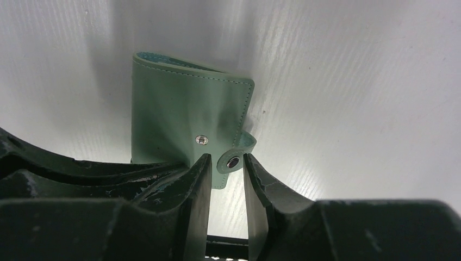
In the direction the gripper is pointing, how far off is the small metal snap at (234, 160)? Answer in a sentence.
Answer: The fingertips would come level with the small metal snap at (234, 160) after a forward move of 1.5 centimeters.
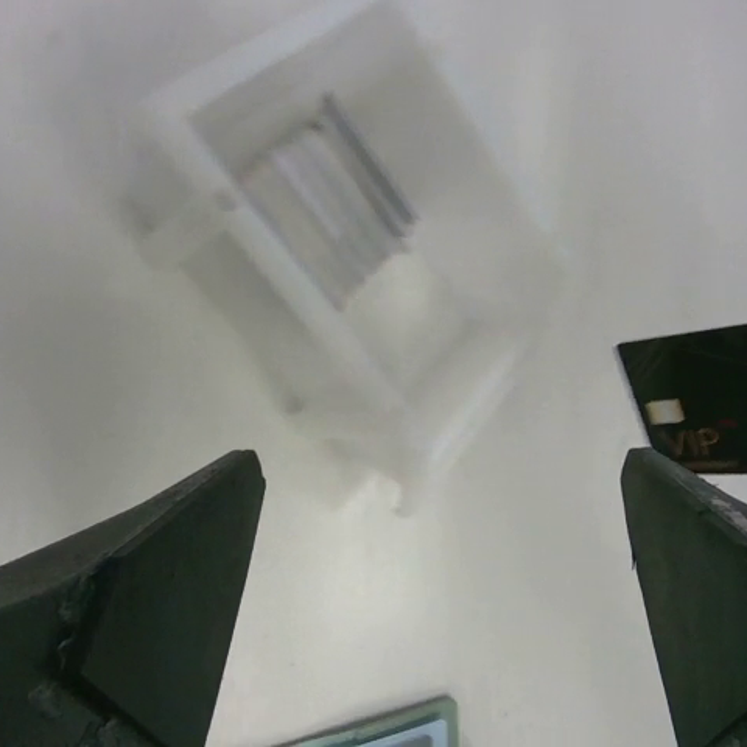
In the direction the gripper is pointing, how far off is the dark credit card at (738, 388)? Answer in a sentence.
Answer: The fingertips would come level with the dark credit card at (738, 388) after a forward move of 4.7 centimeters.
